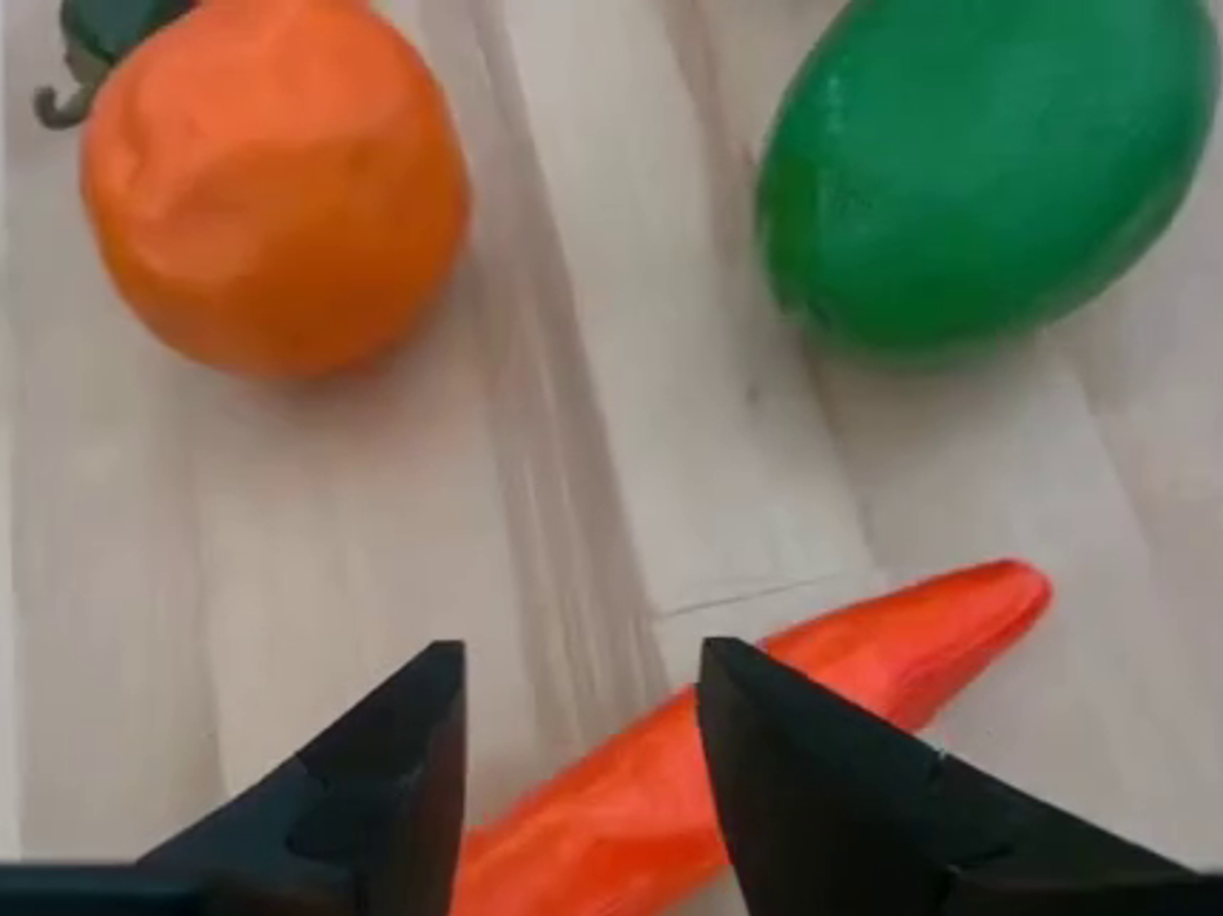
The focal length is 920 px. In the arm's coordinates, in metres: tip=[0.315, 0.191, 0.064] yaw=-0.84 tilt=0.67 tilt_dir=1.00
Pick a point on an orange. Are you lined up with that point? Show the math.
Orange: pixel (277, 186)
Spot straight below the gripper: (626, 717)
Error right in the image ≈ -0.052 m
Error up in the image ≈ 0.086 m
Image right, in the arm's axes = (cos(yaw), sin(yaw)) = (cos(-0.84), sin(-0.84)) = (0.667, -0.745)
Image up, in the arm's axes = (-sin(yaw), cos(yaw)) = (0.745, 0.667)
Move = error right × image right + error up × image up = -0.052 × (0.667, -0.745) + 0.086 × (0.745, 0.667) = (0.029, 0.096) m
Target = tip + move = (0.315, 0.191) + (0.029, 0.096) = (0.344, 0.287) m
Distance to move = √(0.029² + 0.096²) = 0.100 m
Lined up (within 0.02 m)? 0.100 ≥ 0.02, so no
